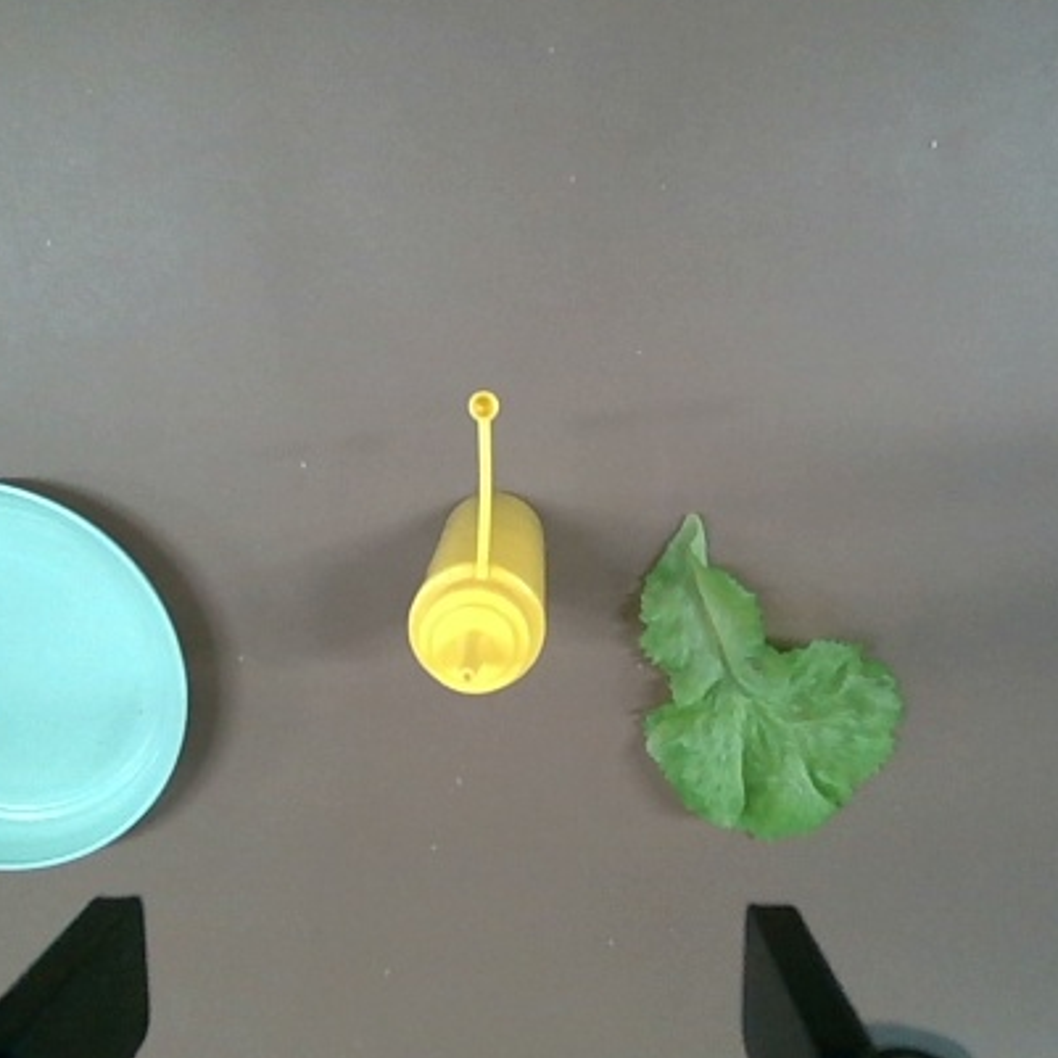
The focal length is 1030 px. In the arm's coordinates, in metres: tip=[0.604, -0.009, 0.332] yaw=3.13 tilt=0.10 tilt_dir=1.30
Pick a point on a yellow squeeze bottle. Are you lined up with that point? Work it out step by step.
Yellow squeeze bottle: at (476, 616)
Where the gripper would land: (495, 623)
Offset right in the image ≈ -0.006 m
Offset up in the image ≈ 0.003 m
Image right, in the arm's axes = (cos(yaw), sin(yaw)) = (cos(3.13), sin(3.13)) = (-1.000, 0.012)
Image up, in the arm's axes = (-sin(yaw), cos(yaw)) = (-0.012, -1.000)
Move = offset right × image right + offset up × image up = -0.006 × (-1.000, 0.012) + 0.003 × (-0.012, -1.000) = (0.006, -0.003) m
Goal = tip + move = (0.604, -0.009) + (0.006, -0.003) = (0.610, -0.012) m
Length of the move = √(0.006² + (-0.003)²) = 0.007 m
Lined up (within 0.02 m)? 0.007 < 0.02, so yes
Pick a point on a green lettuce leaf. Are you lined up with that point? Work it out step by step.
Green lettuce leaf: at (769, 734)
Where the gripper would land: (495, 623)
Offset right in the image ≈ 0.126 m
Offset up in the image ≈ -0.099 m
Image right, in the arm's axes = (cos(yaw), sin(yaw)) = (cos(3.13), sin(3.13)) = (-1.000, 0.012)
Image up, in the arm's axes = (-sin(yaw), cos(yaw)) = (-0.012, -1.000)
Move = offset right × image right + offset up × image up = 0.126 × (-1.000, 0.012) + (-0.099) × (-0.012, -1.000) = (-0.125, 0.101) m
Goal = tip + move = (0.604, -0.009) + (-0.125, 0.101) = (0.479, 0.092) m
Length of the move = √((-0.125)² + 0.101²) = 0.161 m
Lined up (within 0.02 m)? 0.161 ≥ 0.02, so no
